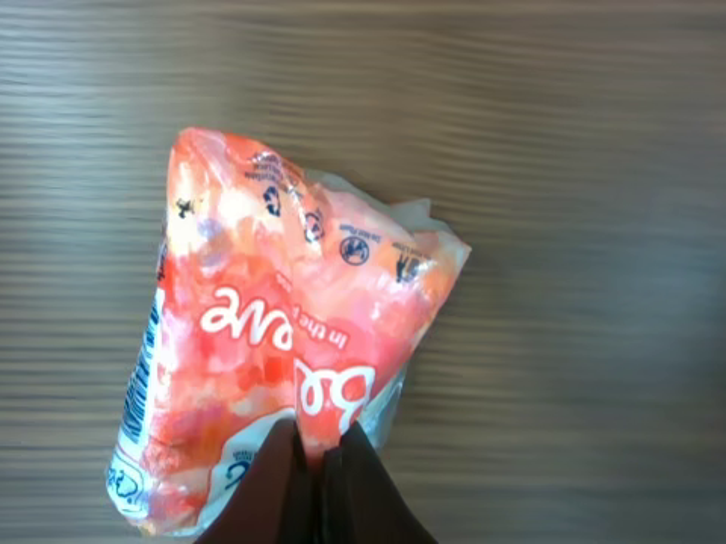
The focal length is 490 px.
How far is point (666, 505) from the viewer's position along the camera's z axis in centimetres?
12.9

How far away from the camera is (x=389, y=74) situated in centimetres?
10.6

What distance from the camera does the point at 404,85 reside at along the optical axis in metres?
0.107

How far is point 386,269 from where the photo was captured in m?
0.078

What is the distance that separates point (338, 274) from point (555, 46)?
75 millimetres

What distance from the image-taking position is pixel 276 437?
82 millimetres

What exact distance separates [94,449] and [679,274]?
143mm

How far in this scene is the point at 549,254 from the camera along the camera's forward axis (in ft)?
0.381

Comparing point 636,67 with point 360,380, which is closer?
point 360,380

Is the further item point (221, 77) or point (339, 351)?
point (221, 77)

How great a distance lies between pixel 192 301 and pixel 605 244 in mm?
93

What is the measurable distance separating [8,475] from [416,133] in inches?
4.81

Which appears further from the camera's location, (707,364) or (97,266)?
(707,364)

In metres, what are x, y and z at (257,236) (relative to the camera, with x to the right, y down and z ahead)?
(-0.017, -0.006, 0.077)

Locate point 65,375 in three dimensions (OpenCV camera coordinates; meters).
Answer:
(-0.068, 0.024, 0.105)

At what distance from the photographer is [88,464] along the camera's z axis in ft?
0.356

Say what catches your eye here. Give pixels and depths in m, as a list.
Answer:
- soft orange-pink snack packet (273,316): 0.079 m

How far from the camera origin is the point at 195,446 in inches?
3.26
